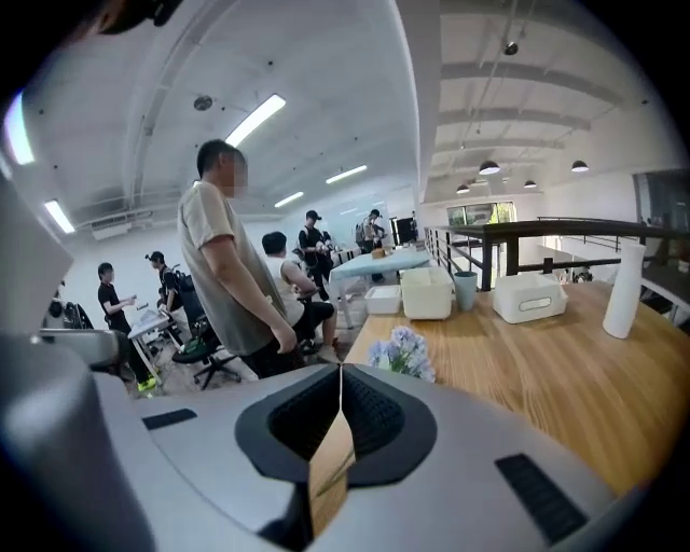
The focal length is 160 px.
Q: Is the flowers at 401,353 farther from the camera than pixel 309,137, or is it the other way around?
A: Pixel 309,137.
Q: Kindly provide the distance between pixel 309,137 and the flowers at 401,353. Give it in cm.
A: 463 cm.
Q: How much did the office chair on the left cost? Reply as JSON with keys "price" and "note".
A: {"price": null, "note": "can't tell the chair's price from the photo"}
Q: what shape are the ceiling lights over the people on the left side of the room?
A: long, straight bars
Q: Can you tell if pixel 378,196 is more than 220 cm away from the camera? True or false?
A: True.
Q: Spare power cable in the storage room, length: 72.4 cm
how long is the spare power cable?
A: The spare power cable is 72.4 cm long.
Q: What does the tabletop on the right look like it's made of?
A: It looks like wood, with a visible light brown grain.
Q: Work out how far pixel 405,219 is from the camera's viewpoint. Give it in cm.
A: 295 cm.
